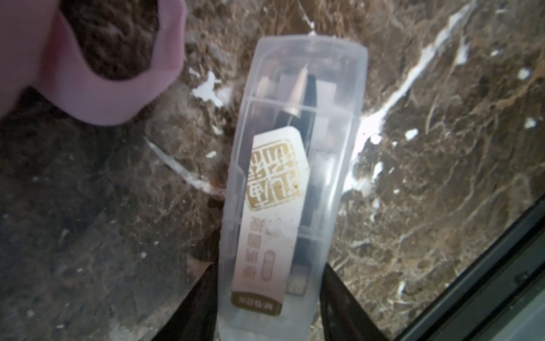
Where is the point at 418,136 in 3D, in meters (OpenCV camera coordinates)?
(0.078, -0.013, 0.099)

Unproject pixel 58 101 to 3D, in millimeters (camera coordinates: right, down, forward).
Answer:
(-69, -19, 63)

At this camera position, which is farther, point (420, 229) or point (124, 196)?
point (420, 229)

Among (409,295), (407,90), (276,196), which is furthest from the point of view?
(409,295)

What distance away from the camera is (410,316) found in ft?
0.397

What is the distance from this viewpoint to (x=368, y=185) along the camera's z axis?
10.0 centimetres

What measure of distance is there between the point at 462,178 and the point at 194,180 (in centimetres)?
14.4

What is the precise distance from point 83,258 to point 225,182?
0.238 ft

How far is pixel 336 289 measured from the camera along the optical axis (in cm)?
7.4

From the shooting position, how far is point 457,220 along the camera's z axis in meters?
0.112

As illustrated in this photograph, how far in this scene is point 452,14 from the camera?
8.9 centimetres

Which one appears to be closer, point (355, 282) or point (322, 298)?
point (322, 298)

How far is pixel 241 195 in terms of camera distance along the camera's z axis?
7.2 cm

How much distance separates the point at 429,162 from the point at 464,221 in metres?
0.045

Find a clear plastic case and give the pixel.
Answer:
(295,176)

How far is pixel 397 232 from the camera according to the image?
108 millimetres

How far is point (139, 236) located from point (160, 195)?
22mm

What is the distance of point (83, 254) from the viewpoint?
8.7 cm
